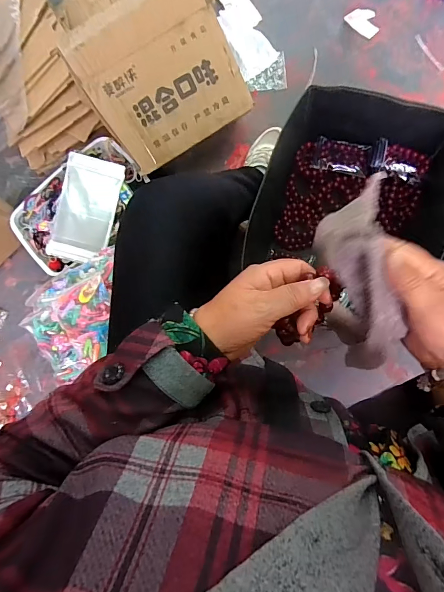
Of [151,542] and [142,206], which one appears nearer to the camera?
[151,542]

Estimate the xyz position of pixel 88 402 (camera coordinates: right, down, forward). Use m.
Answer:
(-0.106, 0.084, 0.282)

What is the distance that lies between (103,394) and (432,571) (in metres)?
0.226

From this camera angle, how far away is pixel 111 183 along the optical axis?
2.379ft

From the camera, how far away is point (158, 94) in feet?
2.254

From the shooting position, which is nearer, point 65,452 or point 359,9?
point 65,452

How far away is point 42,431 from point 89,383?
4.9cm

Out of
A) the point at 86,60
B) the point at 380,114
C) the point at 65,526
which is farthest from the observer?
the point at 380,114

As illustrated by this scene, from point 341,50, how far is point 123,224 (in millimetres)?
790

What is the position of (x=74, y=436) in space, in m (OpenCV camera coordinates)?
(-0.112, 0.107, 0.273)

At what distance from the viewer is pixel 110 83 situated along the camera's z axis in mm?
659

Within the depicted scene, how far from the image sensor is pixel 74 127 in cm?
82.6

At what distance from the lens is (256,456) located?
0.753 feet

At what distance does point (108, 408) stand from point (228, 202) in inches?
13.26

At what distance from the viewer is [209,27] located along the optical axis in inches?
26.29

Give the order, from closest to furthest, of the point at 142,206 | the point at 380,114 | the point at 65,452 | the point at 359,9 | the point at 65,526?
the point at 65,526
the point at 65,452
the point at 142,206
the point at 380,114
the point at 359,9

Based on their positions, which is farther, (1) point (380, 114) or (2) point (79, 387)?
(1) point (380, 114)

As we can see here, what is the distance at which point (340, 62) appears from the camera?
2.828 feet

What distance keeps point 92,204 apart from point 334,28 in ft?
2.395

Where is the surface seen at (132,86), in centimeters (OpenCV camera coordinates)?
(-16.8, -39.3, 67.0)

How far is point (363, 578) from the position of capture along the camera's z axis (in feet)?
0.526

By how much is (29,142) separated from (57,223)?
0.859 feet

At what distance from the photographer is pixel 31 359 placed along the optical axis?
0.844 m
